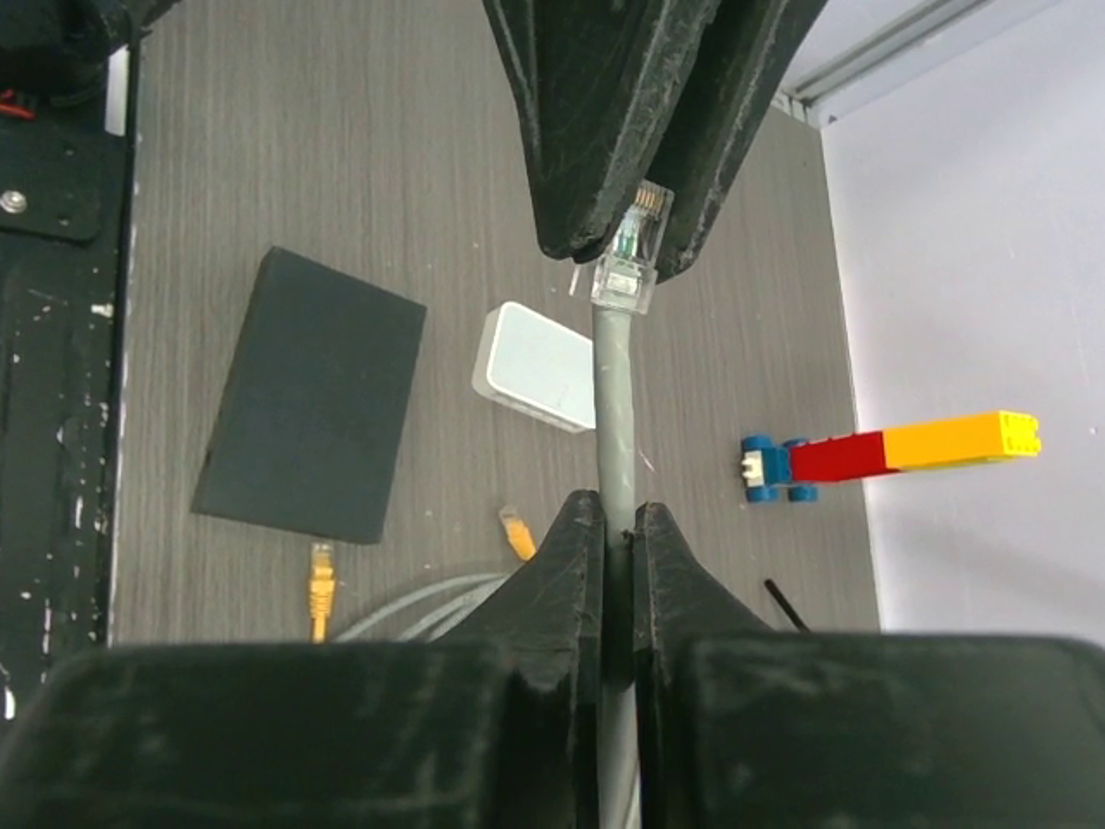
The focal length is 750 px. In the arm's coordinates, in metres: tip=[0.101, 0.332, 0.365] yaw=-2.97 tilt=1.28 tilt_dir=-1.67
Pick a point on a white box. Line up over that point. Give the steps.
White box: at (536, 363)
Where the gripper would land: (195, 601)
Offset right in the picture ≈ 0.190 m
Offset up in the picture ≈ 0.177 m
Picture right, in the arm's axes = (cos(yaw), sin(yaw)) = (cos(-2.97), sin(-2.97)) = (-0.985, -0.171)
Picture up, in the arm's axes = (-sin(yaw), cos(yaw)) = (0.171, -0.985)
Move = offset right × picture right + offset up × picture up = 0.190 × (-0.985, -0.171) + 0.177 × (0.171, -0.985) = (-0.157, -0.207) m
Target = tip + move = (0.101, 0.332) + (-0.157, -0.207) = (-0.056, 0.125) m
Distance to move = √((-0.157)² + (-0.207)²) = 0.260 m
Lined up before moving (within 0.02 m)? 0.260 ≥ 0.02, so no
